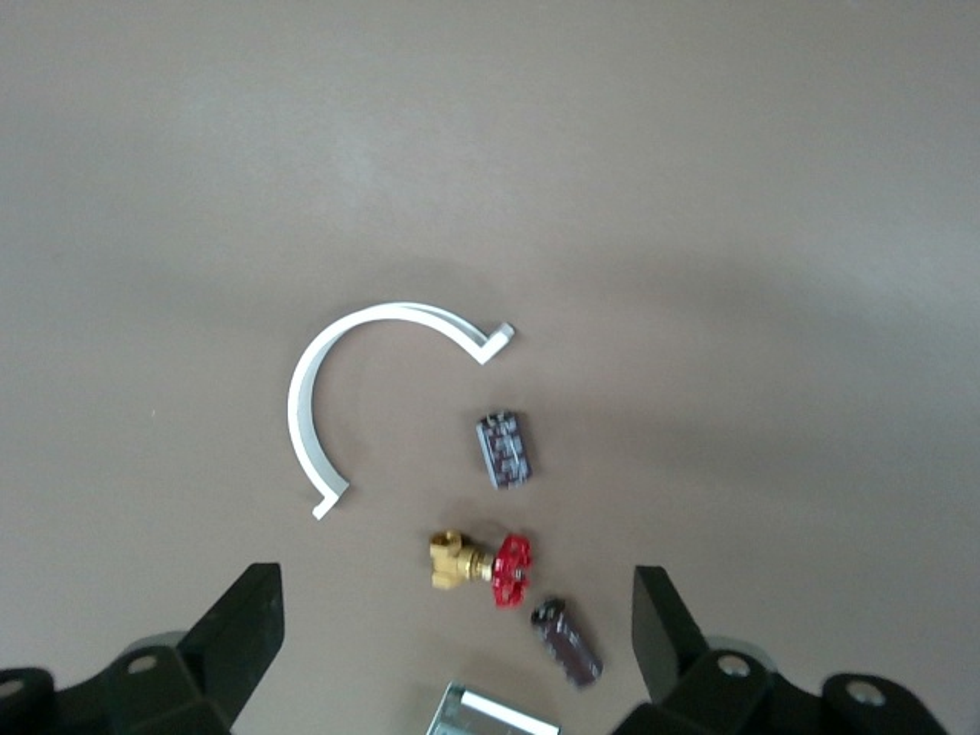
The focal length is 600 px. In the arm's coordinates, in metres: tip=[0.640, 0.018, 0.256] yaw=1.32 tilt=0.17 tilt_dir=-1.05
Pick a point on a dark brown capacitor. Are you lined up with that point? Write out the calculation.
Dark brown capacitor: pixel (553, 623)
Going straight down, the gripper lands at: (524, 386)
Gap right in the picture ≈ 0.021 m
Gap up in the picture ≈ -0.175 m
Picture right, in the arm's axes = (cos(yaw), sin(yaw)) = (cos(1.32), sin(1.32)) = (0.248, 0.969)
Picture up, in the arm's axes = (-sin(yaw), cos(yaw)) = (-0.969, 0.248)
Move = gap right × picture right + gap up × picture up = 0.021 × (0.248, 0.969) + (-0.175) × (-0.969, 0.248) = (0.175, -0.023) m
New position = tip + move = (0.640, 0.018) + (0.175, -0.023) = (0.815, -0.005) m
Length of the move = √(0.175² + (-0.023)²) = 0.177 m
Lined up (within 0.02 m)? 0.177 ≥ 0.02, so no
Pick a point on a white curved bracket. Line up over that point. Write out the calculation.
White curved bracket: pixel (481, 345)
Going straight down, the gripper lands at: (524, 386)
Gap right in the picture ≈ -0.027 m
Gap up in the picture ≈ 0.032 m
Picture right, in the arm's axes = (cos(yaw), sin(yaw)) = (cos(1.32), sin(1.32)) = (0.248, 0.969)
Picture up, in the arm's axes = (-sin(yaw), cos(yaw)) = (-0.969, 0.248)
Move = gap right × picture right + gap up × picture up = -0.027 × (0.248, 0.969) + 0.032 × (-0.969, 0.248) = (-0.038, -0.018) m
New position = tip + move = (0.640, 0.018) + (-0.038, -0.018) = (0.602, 0.000) m
Length of the move = √((-0.038)² + (-0.018)²) = 0.042 m
Lined up before the move (within 0.02 m)? 0.042 ≥ 0.02, so no
